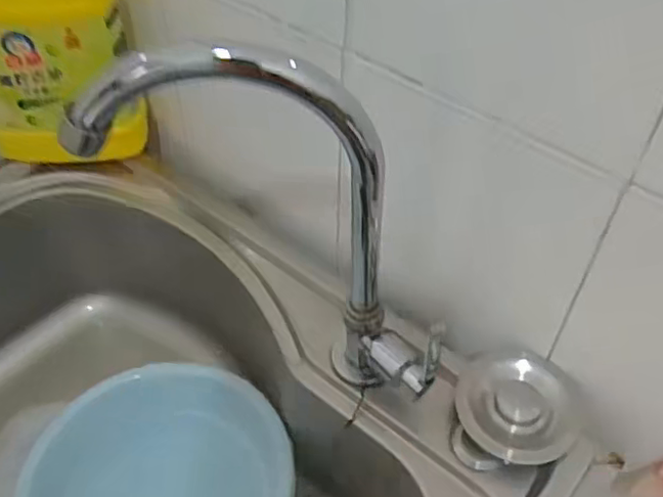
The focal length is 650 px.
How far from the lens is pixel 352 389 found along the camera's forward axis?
1.563 ft

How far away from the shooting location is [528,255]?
45.6 centimetres

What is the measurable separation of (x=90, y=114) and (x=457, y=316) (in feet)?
1.012

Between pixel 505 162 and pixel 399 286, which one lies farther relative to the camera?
pixel 399 286

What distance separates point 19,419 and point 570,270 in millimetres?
531

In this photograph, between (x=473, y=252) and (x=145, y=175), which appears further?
(x=145, y=175)

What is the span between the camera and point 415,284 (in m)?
0.507

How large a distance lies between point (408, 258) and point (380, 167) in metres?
0.174

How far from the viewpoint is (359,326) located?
440 millimetres

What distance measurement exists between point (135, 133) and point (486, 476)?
44.0cm

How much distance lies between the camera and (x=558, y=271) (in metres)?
0.449

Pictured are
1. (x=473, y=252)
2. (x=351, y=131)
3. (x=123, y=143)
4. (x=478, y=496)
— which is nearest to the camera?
(x=351, y=131)

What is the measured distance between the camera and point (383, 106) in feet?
1.492

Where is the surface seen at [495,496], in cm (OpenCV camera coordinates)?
(10.9, 16.5, 42.9)

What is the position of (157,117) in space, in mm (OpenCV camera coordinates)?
(-169, -128, 627)

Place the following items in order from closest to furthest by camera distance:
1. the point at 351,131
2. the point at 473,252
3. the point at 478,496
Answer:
1. the point at 351,131
2. the point at 478,496
3. the point at 473,252

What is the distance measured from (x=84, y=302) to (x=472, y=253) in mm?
437

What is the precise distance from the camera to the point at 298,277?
0.530 m

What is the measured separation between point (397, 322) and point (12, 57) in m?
0.379

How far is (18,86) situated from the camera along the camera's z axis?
1.800ft

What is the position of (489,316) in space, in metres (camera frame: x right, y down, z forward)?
(0.119, 0.051, 0.485)

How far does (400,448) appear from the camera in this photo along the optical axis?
455 mm

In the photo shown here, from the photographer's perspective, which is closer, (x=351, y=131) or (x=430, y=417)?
(x=351, y=131)
